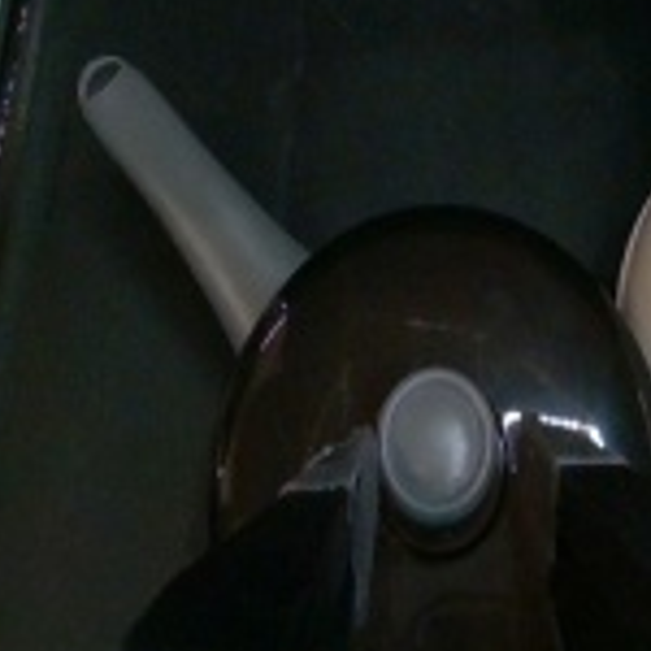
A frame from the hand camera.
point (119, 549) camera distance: 0.216 meters.
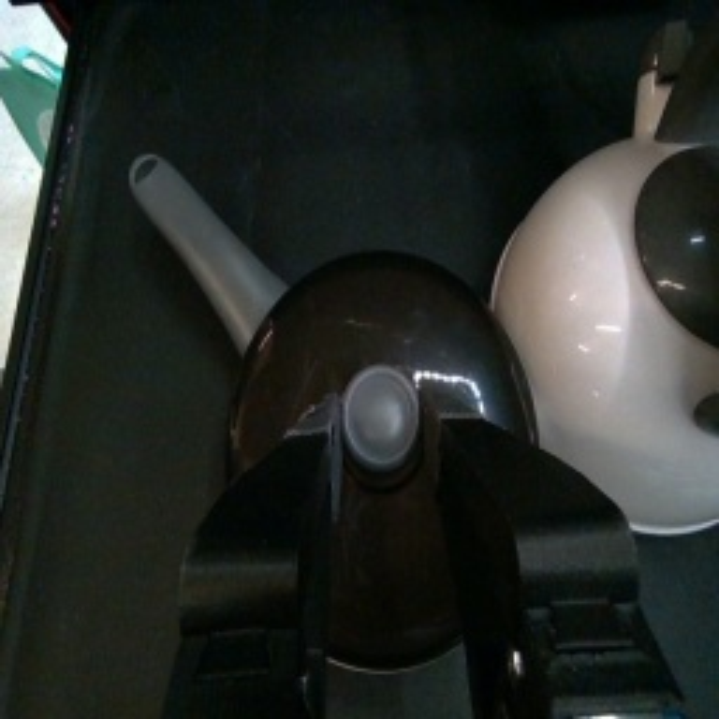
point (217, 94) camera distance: 0.283 meters.
